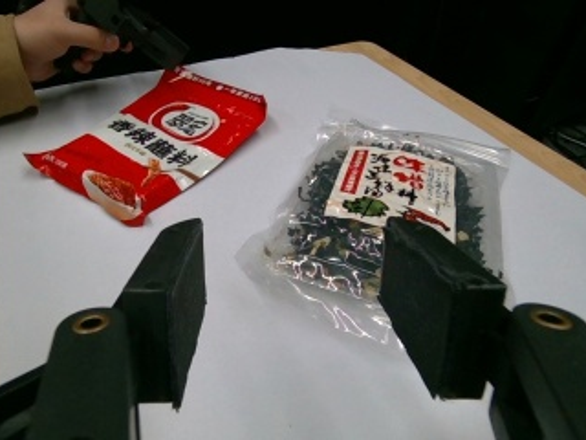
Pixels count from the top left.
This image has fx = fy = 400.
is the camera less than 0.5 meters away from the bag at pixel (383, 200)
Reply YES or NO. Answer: YES
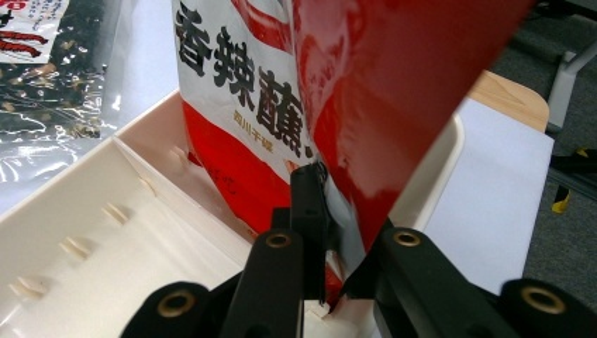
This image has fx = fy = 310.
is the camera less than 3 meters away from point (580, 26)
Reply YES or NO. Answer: YES
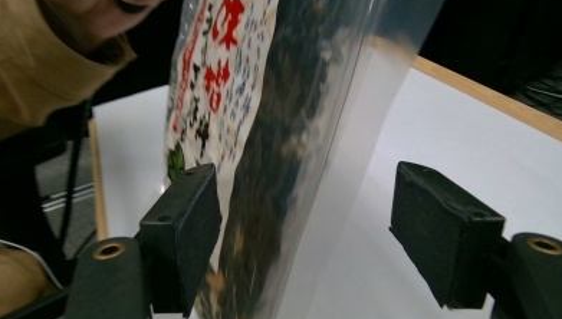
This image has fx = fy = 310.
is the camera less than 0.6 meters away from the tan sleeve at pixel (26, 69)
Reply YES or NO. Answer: YES
